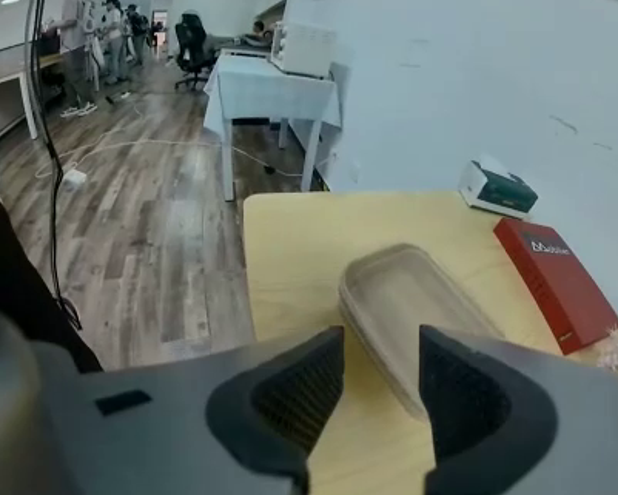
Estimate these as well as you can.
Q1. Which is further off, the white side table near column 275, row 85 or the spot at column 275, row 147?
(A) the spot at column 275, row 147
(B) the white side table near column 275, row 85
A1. (A)

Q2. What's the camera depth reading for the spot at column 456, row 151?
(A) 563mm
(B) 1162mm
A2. (A)

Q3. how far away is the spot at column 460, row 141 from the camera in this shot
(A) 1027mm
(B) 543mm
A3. (B)

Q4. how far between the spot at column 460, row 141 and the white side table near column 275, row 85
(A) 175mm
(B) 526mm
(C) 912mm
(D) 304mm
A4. (C)

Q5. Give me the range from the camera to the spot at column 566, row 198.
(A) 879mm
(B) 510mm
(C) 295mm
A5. (C)

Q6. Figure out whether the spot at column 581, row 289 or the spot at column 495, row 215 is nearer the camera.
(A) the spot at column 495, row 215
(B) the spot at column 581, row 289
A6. (B)

